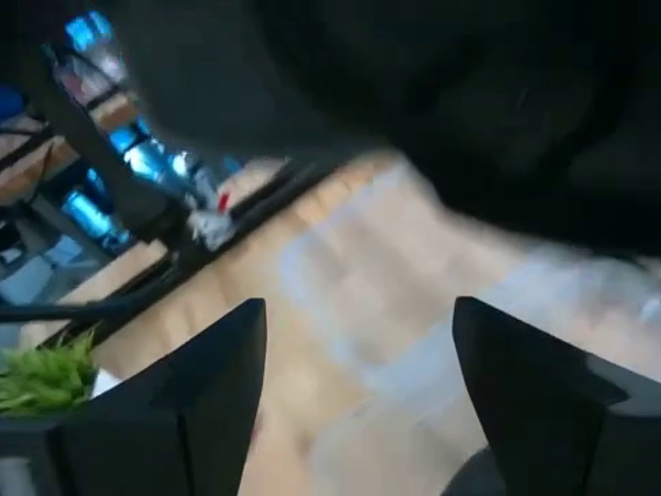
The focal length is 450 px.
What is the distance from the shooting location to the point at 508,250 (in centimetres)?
52.9

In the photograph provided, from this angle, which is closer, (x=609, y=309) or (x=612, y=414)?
(x=612, y=414)

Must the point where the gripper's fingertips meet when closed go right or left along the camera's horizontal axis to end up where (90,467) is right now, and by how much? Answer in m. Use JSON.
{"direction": "left", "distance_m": 0.031}

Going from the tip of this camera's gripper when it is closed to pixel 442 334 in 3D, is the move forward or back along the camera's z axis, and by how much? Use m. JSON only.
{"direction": "forward", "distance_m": 0.387}

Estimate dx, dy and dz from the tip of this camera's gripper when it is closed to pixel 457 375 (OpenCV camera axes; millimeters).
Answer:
(120, 112, 350)

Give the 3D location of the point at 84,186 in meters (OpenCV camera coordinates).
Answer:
(-0.951, -0.237, 1.719)

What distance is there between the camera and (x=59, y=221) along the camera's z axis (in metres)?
1.699

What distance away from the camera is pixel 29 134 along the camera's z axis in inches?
65.76

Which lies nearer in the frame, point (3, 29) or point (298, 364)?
point (3, 29)

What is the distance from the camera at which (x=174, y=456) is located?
0.184ft

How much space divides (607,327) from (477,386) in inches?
16.35

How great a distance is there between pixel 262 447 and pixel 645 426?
49.7cm

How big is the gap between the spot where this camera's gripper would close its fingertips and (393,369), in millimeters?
403

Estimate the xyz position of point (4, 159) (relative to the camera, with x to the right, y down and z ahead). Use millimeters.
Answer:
(-1210, -330, 1642)

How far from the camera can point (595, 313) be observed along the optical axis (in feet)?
1.453

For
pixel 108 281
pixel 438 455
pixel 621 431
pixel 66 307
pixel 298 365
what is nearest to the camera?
pixel 621 431

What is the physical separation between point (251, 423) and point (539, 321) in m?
0.437

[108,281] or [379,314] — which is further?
[108,281]

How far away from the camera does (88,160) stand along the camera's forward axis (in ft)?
1.912

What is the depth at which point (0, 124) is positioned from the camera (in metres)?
1.689

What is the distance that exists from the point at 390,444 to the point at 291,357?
0.550 ft

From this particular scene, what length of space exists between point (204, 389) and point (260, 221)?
2.311 feet

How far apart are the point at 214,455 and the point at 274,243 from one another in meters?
0.647

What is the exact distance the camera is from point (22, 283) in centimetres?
182.4

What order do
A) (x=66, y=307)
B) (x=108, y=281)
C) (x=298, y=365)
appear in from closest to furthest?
1. (x=298, y=365)
2. (x=66, y=307)
3. (x=108, y=281)

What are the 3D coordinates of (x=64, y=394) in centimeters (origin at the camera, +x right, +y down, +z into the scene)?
(-31.2, 17.1, 51.8)

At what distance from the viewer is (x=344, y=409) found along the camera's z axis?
1.586ft
